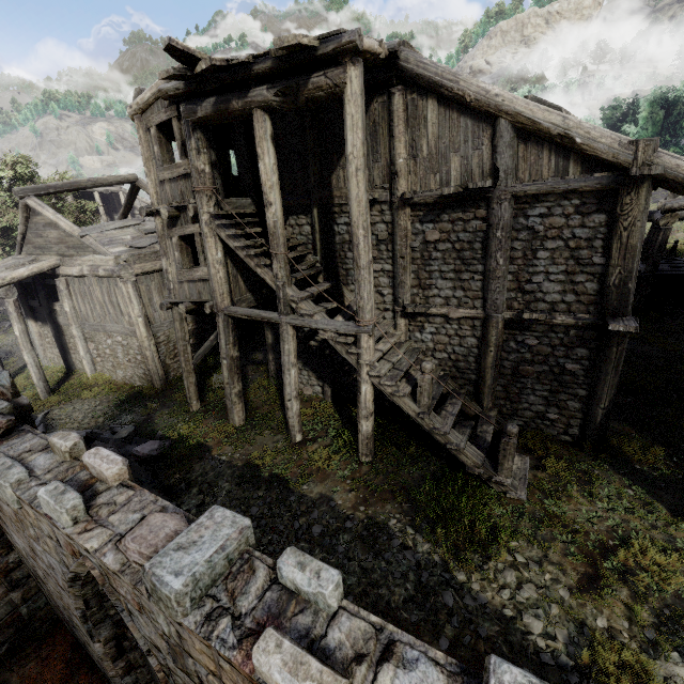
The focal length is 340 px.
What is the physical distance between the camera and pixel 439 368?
32.0ft

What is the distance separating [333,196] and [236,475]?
8244 mm

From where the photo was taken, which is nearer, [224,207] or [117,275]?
[224,207]

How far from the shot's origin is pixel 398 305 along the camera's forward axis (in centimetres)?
973

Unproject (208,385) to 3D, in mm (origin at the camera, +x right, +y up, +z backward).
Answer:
(-5647, -1837, -14516)

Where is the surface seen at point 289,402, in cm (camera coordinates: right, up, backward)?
(-154, -176, -997)

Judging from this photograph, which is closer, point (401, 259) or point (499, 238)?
point (499, 238)

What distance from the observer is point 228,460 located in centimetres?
1016

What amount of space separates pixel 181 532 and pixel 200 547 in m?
0.32

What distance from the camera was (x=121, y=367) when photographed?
15.7 m

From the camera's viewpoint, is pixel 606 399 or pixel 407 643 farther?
pixel 606 399

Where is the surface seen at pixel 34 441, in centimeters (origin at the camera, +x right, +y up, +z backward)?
(-436, -142, -485)

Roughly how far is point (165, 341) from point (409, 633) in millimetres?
13721

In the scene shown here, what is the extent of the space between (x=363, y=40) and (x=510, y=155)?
148 inches

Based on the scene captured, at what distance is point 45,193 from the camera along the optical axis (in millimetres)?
14453

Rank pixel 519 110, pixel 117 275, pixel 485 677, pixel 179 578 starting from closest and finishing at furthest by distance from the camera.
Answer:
pixel 485 677 → pixel 179 578 → pixel 519 110 → pixel 117 275

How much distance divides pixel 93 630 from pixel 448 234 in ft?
32.1

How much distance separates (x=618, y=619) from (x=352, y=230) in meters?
8.26

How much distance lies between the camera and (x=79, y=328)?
16.0m

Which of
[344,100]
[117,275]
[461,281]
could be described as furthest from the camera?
[117,275]

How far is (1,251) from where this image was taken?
76.4ft

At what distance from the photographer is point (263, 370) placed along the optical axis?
14820 millimetres

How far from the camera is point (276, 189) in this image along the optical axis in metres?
8.03
